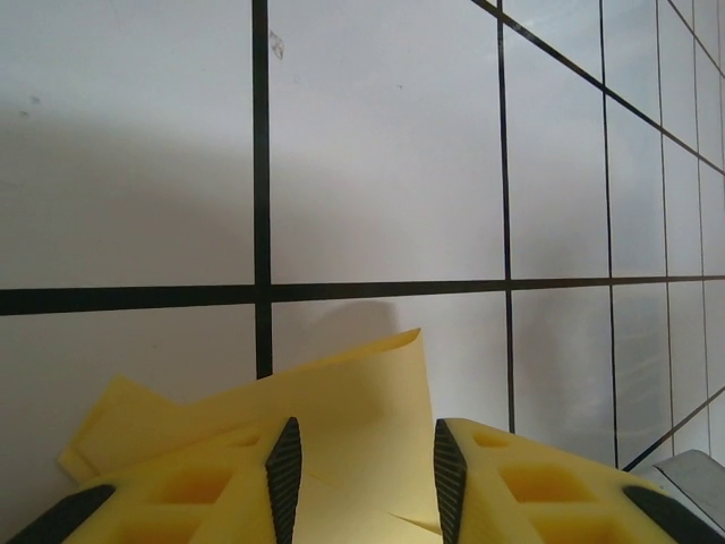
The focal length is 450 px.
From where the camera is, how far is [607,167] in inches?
9.11

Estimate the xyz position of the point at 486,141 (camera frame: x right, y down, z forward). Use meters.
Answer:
(0.044, -0.047, 0.157)

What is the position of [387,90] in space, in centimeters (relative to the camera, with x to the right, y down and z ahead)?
(0.8, -5.1, 12.5)

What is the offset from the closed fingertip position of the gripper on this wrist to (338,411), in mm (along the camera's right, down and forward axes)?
(-7, -1, 15)

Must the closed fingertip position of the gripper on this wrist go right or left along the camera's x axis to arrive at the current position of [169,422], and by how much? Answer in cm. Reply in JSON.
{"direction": "left", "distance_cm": 3.7}

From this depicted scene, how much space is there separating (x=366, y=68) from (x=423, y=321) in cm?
7.2

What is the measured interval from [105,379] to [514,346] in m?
0.134

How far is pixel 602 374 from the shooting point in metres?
0.218

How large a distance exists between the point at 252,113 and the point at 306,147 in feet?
0.049

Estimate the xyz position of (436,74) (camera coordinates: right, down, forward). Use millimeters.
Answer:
(24, -63, 139)

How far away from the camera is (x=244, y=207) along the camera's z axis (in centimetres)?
9.4

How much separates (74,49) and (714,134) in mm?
507

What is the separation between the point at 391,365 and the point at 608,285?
0.527 feet

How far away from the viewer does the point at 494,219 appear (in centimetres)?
15.8

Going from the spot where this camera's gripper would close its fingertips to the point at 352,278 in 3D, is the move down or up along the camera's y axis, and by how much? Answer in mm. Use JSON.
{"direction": "up", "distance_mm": 33}

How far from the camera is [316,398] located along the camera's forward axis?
0.343 feet

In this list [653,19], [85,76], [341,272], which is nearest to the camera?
[85,76]

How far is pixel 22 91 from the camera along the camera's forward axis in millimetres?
70

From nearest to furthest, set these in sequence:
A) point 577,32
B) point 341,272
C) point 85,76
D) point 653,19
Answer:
point 85,76, point 341,272, point 577,32, point 653,19

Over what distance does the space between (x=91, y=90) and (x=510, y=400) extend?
0.153 metres

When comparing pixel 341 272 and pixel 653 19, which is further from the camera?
pixel 653 19

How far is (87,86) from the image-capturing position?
2.98 inches

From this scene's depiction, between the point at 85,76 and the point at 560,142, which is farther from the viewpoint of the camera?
the point at 560,142

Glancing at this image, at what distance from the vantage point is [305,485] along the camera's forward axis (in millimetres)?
102

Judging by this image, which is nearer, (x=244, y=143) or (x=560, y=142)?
(x=244, y=143)

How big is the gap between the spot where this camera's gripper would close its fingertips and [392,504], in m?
0.038

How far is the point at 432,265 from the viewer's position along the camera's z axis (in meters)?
0.135
